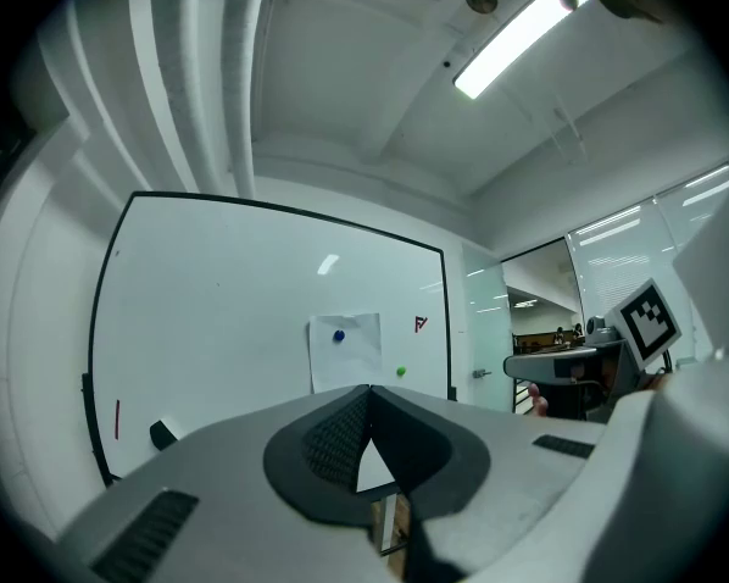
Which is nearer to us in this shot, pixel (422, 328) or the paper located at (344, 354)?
The paper located at (344, 354)

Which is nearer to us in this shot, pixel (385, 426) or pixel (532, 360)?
Pixel (385, 426)

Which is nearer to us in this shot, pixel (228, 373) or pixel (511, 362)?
Pixel (511, 362)

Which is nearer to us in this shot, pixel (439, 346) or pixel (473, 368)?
Pixel (439, 346)

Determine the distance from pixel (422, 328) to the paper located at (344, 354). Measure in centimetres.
30.0 cm

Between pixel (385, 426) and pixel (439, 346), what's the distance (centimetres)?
64.2 cm

